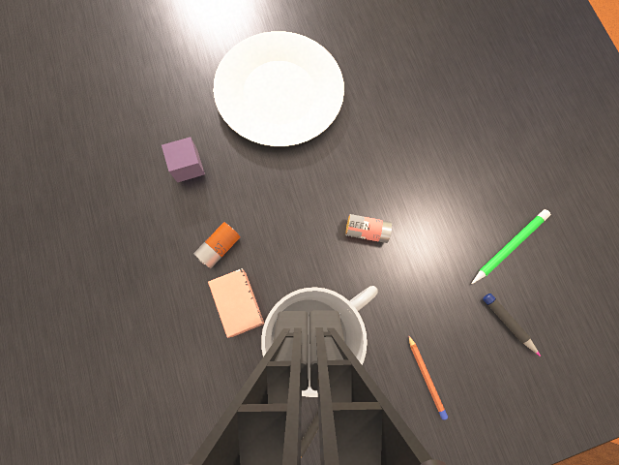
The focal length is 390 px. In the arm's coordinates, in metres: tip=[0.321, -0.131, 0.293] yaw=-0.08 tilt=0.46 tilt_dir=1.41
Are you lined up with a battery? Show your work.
Battery: at (217, 245)
Where the gripper would land: (297, 327)
Error right in the image ~ -0.089 m
Error up in the image ~ 0.090 m
Image right, in the arm's axes = (cos(yaw), sin(yaw)) = (cos(-0.08), sin(-0.08)) = (0.997, -0.080)
Image up, in the arm's axes = (-sin(yaw), cos(yaw)) = (0.080, 0.997)
Move = error right * image right + error up * image up = -0.089 * (0.997, -0.080) + 0.090 * (0.080, 0.997) = (-0.082, 0.097) m
New position = tip + move = (0.321, -0.131) + (-0.082, 0.097) = (0.239, -0.034) m
Distance to move = sqrt((-0.082)**2 + 0.097**2) = 0.127 m
Lined up (within 0.02 m)? 0.127 >= 0.02, so no
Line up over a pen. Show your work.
Pen: at (512, 245)
Where the gripper would land: (297, 327)
Error right in the image ~ 0.260 m
Error up in the image ~ 0.091 m
Image right, in the arm's axes = (cos(yaw), sin(yaw)) = (cos(-0.08), sin(-0.08)) = (0.997, -0.080)
Image up, in the arm's axes = (-sin(yaw), cos(yaw)) = (0.080, 0.997)
Move = error right * image right + error up * image up = 0.260 * (0.997, -0.080) + 0.091 * (0.080, 0.997) = (0.267, 0.070) m
New position = tip + move = (0.321, -0.131) + (0.267, 0.070) = (0.588, -0.061) m
Distance to move = sqrt(0.267**2 + 0.070**2) = 0.276 m
Lined up before moving (within 0.02 m)? 0.276 >= 0.02, so no
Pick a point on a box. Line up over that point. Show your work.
Box: at (236, 303)
Where the gripper would land: (297, 327)
Error right in the image ~ -0.064 m
Error up in the image ~ 0.025 m
Image right, in the arm's axes = (cos(yaw), sin(yaw)) = (cos(-0.08), sin(-0.08)) = (0.997, -0.080)
Image up, in the arm's axes = (-sin(yaw), cos(yaw)) = (0.080, 0.997)
Move = error right * image right + error up * image up = -0.064 * (0.997, -0.080) + 0.025 * (0.080, 0.997) = (-0.062, 0.030) m
New position = tip + move = (0.321, -0.131) + (-0.062, 0.030) = (0.259, -0.101) m
Distance to move = sqrt((-0.062)**2 + 0.030**2) = 0.069 m
Lined up before moving (within 0.02 m)? 0.069 >= 0.02, so no
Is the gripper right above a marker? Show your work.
Marker: at (510, 322)
Where the gripper would land: (297, 327)
Error right in the image ~ 0.243 m
Error up in the image ~ 0.001 m
Image right, in the arm's axes = (cos(yaw), sin(yaw)) = (cos(-0.08), sin(-0.08)) = (0.997, -0.080)
Image up, in the arm's axes = (-sin(yaw), cos(yaw)) = (0.080, 0.997)
Move = error right * image right + error up * image up = 0.243 * (0.997, -0.080) + 0.001 * (0.080, 0.997) = (0.242, -0.018) m
New position = tip + move = (0.321, -0.131) + (0.242, -0.018) = (0.563, -0.149) m
Distance to move = sqrt(0.242**2 + (-0.018)**2) = 0.243 m
Lined up (within 0.02 m)? 0.243 >= 0.02, so no
